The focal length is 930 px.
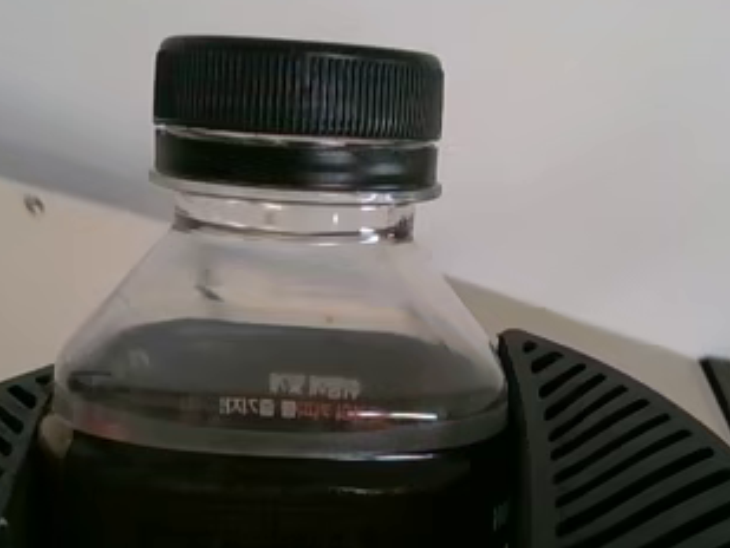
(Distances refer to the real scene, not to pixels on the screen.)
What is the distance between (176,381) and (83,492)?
15 millimetres

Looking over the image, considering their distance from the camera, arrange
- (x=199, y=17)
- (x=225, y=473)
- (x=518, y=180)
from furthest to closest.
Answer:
(x=518, y=180)
(x=199, y=17)
(x=225, y=473)

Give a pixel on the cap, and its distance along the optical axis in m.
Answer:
(296, 95), 0.103 m

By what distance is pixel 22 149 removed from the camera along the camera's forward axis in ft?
2.357

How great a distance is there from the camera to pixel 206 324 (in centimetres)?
10.3

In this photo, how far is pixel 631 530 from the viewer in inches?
3.46

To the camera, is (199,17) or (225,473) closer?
(225,473)

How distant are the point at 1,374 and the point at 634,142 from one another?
0.606 meters

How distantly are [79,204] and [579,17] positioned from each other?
16.05 inches

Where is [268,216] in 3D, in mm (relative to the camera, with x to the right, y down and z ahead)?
(-11, -7, 108)

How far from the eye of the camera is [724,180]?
967 millimetres

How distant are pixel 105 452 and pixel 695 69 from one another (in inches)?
31.19

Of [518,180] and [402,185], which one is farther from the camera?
[518,180]

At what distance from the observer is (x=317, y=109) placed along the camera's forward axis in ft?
0.338

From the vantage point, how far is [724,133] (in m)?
0.891

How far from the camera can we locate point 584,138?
86.4 cm

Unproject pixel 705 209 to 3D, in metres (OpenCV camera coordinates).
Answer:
(0.373, -0.070, 1.017)

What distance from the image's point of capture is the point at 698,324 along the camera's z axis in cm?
131.2
